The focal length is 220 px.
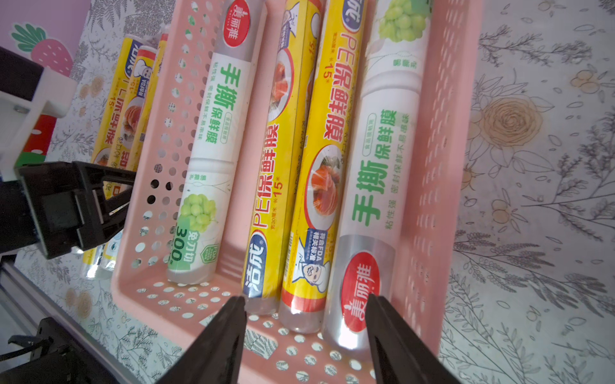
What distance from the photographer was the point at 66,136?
41.8 centimetres

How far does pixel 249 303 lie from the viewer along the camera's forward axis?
0.191 m

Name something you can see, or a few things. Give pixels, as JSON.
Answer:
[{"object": "pale-pink basket", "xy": [442, 166]}]

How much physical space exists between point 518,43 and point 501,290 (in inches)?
7.38

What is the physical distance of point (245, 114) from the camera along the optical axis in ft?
0.784

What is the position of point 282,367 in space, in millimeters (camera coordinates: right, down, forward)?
(-14, 111, 144)

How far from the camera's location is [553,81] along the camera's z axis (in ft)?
0.550

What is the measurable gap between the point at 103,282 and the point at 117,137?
207 mm

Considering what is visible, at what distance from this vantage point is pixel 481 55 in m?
0.186

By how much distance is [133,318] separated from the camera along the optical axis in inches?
11.60

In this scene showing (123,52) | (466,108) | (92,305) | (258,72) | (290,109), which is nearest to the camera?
(466,108)

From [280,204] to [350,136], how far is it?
85 millimetres

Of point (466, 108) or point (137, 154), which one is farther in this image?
point (137, 154)

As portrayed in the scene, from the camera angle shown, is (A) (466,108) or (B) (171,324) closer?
(A) (466,108)

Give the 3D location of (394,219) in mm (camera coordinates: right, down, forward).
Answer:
(68, 22, 162)

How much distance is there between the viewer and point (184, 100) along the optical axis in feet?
0.745

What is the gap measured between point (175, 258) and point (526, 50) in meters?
0.355

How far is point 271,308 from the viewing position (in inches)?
7.56
